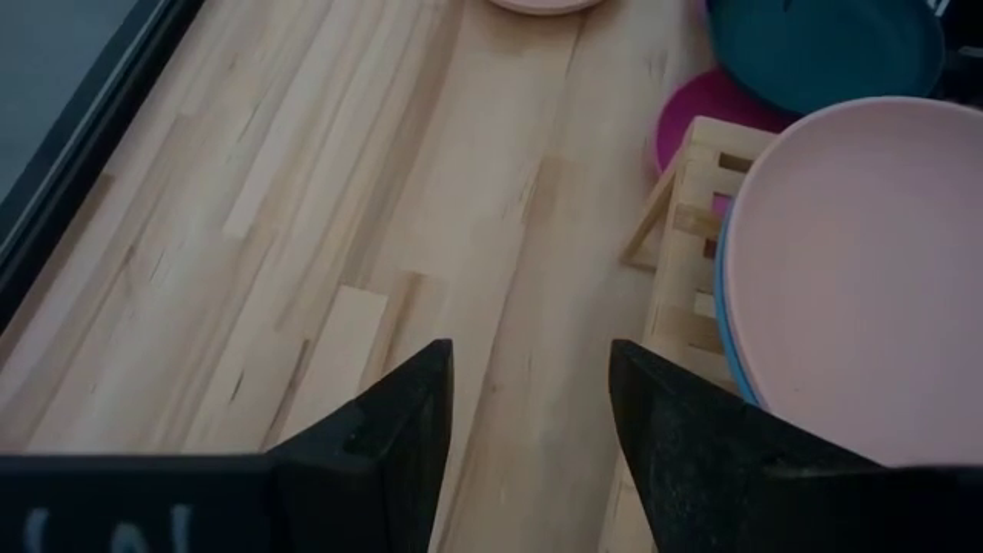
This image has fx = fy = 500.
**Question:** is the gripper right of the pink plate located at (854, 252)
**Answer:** nope

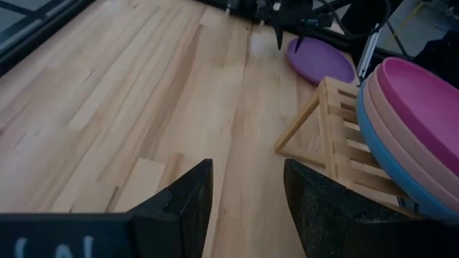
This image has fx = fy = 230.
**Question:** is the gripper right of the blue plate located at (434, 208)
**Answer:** nope

